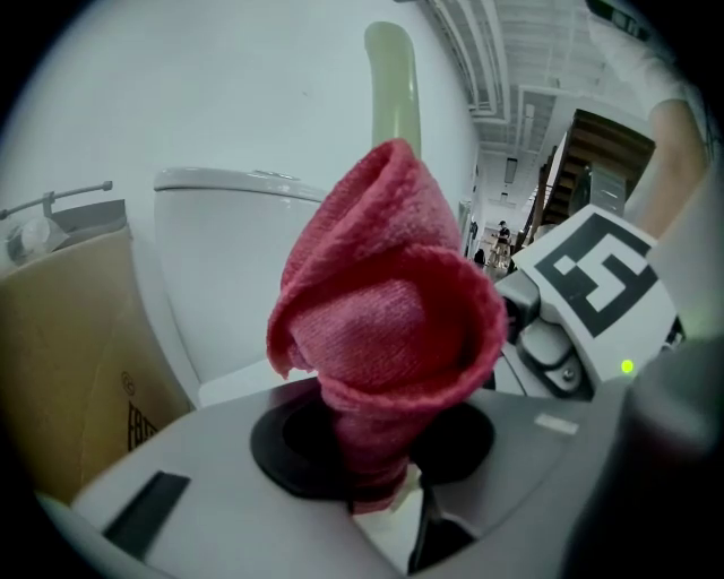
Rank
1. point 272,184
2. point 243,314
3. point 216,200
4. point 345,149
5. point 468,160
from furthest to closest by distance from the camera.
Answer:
point 468,160
point 345,149
point 243,314
point 272,184
point 216,200

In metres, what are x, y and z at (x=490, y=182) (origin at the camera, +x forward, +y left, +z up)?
(3.118, -2.972, 2.524)

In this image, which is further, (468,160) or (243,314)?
(468,160)

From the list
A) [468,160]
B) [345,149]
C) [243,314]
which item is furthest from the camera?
[468,160]

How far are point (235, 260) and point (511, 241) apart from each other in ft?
18.35

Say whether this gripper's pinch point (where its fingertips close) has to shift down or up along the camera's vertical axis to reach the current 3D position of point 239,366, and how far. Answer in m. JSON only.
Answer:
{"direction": "down", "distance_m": 0.094}

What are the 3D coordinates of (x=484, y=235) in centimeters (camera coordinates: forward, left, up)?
(443.4, -362.8, 161.2)

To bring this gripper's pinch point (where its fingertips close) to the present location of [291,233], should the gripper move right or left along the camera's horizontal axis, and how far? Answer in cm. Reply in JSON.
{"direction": "left", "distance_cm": 13.5}

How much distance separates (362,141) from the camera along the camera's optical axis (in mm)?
533

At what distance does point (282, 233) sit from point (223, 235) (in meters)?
0.09

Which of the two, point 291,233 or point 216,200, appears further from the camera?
point 291,233

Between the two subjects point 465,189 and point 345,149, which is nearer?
point 345,149

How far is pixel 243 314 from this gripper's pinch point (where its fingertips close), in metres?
0.26

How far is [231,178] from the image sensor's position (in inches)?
6.76

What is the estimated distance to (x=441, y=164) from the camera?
1112mm

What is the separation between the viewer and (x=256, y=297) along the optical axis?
264mm

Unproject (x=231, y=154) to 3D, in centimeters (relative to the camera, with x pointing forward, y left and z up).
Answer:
(27.8, 31.5, 31.8)

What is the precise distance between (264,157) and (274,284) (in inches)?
13.72

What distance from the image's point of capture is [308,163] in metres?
0.43

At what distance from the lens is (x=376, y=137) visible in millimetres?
563

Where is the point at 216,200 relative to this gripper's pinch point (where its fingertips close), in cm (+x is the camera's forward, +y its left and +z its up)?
(6.1, 20.6, 17.2)

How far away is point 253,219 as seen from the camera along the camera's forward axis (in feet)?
0.72

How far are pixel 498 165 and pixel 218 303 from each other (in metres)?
4.34

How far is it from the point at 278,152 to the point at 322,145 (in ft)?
0.50

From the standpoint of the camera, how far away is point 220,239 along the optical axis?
0.19 metres

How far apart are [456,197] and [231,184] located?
2.08 meters

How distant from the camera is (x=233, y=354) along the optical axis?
9.90 inches
